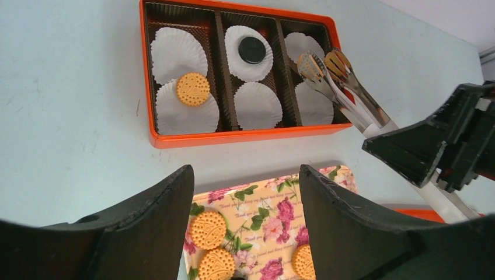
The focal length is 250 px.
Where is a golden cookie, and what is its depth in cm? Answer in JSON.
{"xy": [217, 263], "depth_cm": 31.9}
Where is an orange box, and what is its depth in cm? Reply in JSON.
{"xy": [234, 135], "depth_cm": 32.7}
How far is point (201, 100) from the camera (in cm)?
36.1
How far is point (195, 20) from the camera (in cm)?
37.8
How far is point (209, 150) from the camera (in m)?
0.364
